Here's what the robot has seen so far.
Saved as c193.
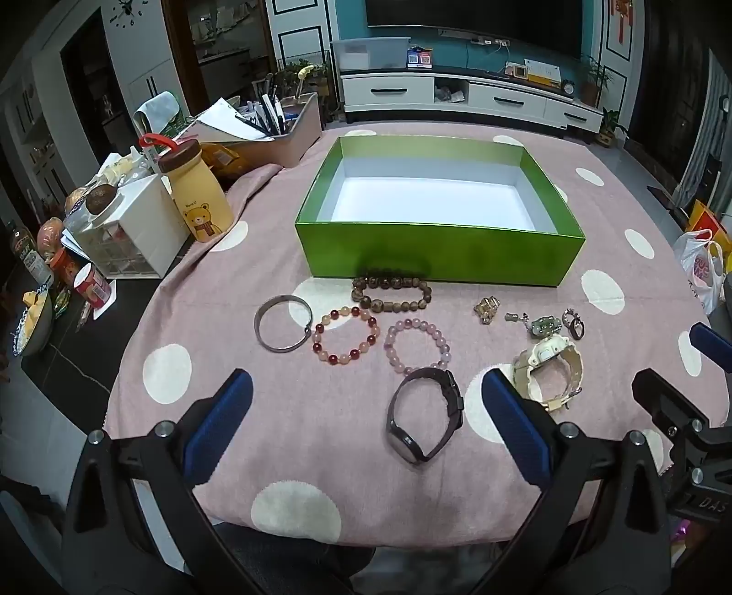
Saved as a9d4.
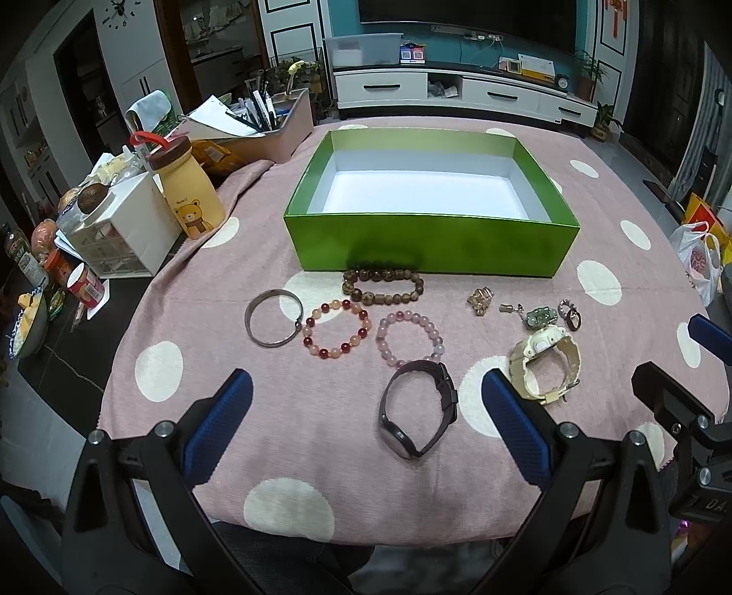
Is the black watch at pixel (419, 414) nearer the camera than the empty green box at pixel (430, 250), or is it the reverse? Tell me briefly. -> The black watch, it seems.
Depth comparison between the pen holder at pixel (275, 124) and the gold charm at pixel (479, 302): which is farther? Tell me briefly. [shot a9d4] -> It's the pen holder.
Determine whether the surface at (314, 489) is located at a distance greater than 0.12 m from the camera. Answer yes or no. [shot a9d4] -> yes
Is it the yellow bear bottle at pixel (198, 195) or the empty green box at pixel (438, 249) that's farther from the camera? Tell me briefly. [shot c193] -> The farther one is the yellow bear bottle.
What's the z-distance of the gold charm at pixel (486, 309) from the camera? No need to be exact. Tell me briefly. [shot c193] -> I'd estimate 0.24 m.
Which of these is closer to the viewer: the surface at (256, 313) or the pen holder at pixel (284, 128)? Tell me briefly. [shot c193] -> The surface at (256, 313).
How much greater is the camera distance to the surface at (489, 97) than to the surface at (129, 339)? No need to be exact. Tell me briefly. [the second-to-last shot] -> 1.18 m.
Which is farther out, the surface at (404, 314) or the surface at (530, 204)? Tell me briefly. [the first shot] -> I think the surface at (530, 204).
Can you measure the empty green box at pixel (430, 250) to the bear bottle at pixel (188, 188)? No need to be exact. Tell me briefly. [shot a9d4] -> Just about 0.31 m.
